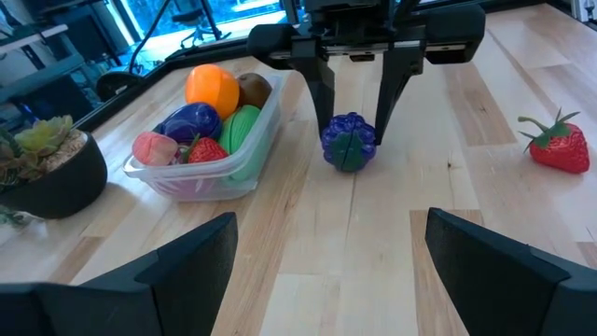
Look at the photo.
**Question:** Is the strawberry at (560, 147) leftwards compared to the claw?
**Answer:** No.

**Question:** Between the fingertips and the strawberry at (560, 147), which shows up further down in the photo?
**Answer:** The fingertips.

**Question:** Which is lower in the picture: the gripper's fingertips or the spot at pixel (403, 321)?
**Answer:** The spot at pixel (403, 321).

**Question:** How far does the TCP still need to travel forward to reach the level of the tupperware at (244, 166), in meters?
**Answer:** Around 0.146 meters.

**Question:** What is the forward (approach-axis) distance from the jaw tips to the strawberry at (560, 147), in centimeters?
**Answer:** Around 10.2 centimeters.

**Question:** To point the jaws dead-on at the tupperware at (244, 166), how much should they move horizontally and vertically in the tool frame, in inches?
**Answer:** Left by 2.3 inches and down by 1.1 inches.

